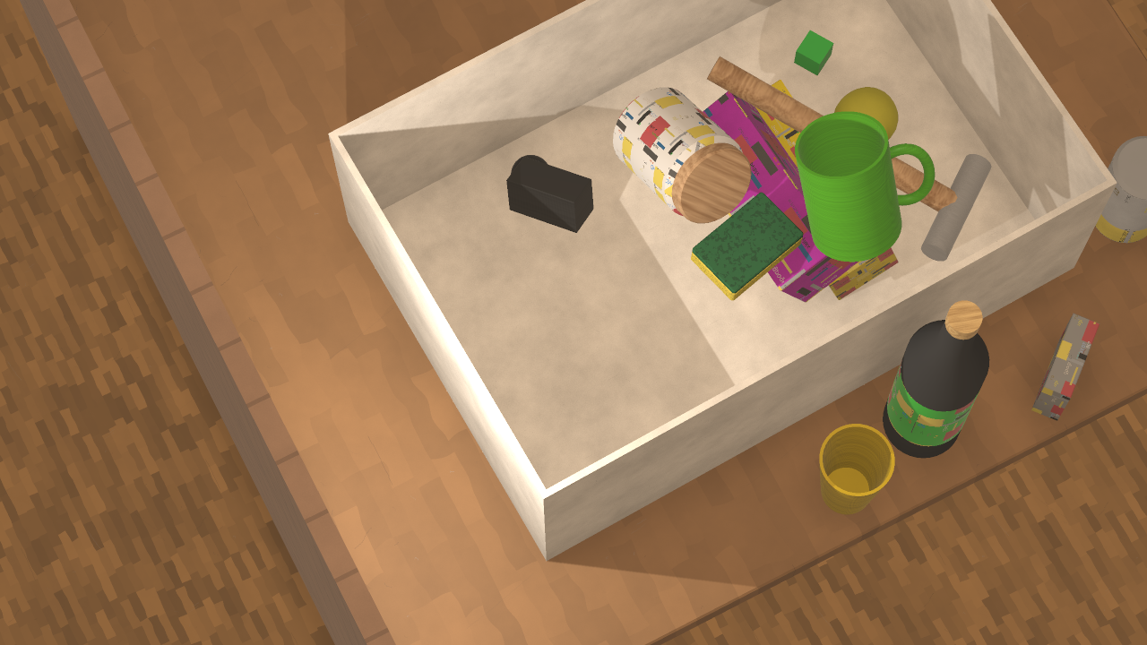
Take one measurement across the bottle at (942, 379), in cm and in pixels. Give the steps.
True span ≈ 7.3 cm
Opposite edges: (902, 361), (976, 395)
Span in the image = √((976 - 902)² + (395 - 361)²) = 81 px
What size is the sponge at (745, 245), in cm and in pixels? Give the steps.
True span ≈ 9.5 cm
Opposite edges: (709, 277), (784, 214)
Span in the image = √((784 - 709)² + (277 - 214)²) = 98 px
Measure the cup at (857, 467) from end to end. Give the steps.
True span ≈ 8.4 cm
Opposite edges: (857, 424), (857, 511)
Span in the image = 511 - 424 = 87 px
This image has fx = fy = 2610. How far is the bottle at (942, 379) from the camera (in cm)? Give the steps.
Distance from the camera = focal length · true span / span in the image = 2610 · 7.3 / 81 = 235.2 cm
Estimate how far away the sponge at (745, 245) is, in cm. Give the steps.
Distance from the camera = focal length · true span / span in the image = 2610 · 9.5 / 98 = 253.0 cm
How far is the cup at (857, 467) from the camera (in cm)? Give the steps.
Distance from the camera = focal length · true span / span in the image = 2610 · 8.4 / 87 = 252.0 cm
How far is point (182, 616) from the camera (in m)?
3.405
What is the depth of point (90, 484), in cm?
346.5
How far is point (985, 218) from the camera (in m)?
2.596
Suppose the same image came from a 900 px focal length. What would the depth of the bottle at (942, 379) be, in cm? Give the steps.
Distance from the camera = focal length · true span / span in the image = 900 · 7.3 / 81 = 81.1 cm
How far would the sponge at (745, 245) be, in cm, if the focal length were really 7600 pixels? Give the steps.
Distance from the camera = focal length · true span / span in the image = 7600 · 9.5 / 98 = 736.7 cm
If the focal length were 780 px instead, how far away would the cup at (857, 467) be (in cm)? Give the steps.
Distance from the camera = focal length · true span / span in the image = 780 · 8.4 / 87 = 75.3 cm
